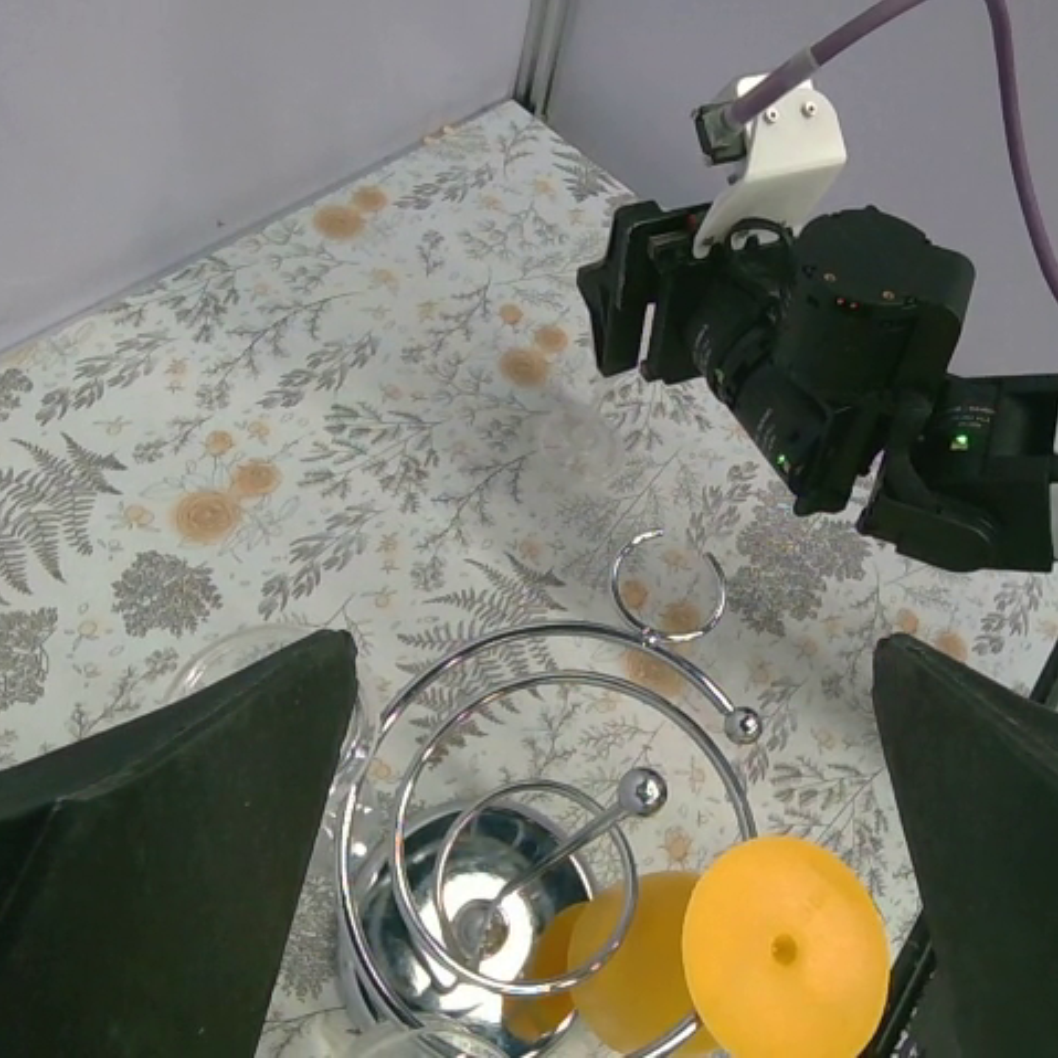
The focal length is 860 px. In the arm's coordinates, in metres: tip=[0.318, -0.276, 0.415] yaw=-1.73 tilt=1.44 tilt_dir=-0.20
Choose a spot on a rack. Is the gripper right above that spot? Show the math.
Rack: at (612, 738)
Where the gripper would land: (416, 937)
Offset right in the image ≈ 0.111 m
Offset up in the image ≈ 0.124 m
Image right, in the arm's axes = (cos(yaw), sin(yaw)) = (cos(-1.73), sin(-1.73)) = (-0.159, -0.987)
Image up, in the arm's axes = (-sin(yaw), cos(yaw)) = (0.987, -0.159)
Move = offset right · image right + offset up · image up = 0.111 · (-0.159, -0.987) + 0.124 · (0.987, -0.159) = (0.105, -0.129) m
Goal = tip + move = (0.318, -0.276) + (0.105, -0.129) = (0.423, -0.405) m
Distance to move = √(0.105² + (-0.129)²) = 0.166 m
Lined up (within 0.02 m)? 0.166 ≥ 0.02, so no
